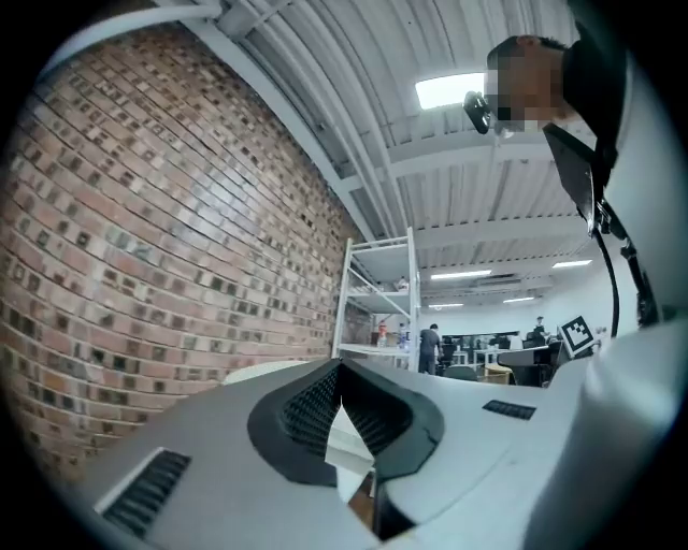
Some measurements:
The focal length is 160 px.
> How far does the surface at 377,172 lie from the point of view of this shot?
Looks like 1.480m.
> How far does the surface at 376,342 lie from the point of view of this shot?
Looks like 1.736m.
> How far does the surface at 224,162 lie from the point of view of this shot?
Looks like 0.564m.
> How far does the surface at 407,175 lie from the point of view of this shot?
Looks like 1.827m.
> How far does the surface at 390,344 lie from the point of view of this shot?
Looks like 1.439m.
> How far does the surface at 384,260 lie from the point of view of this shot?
Looks like 1.630m.
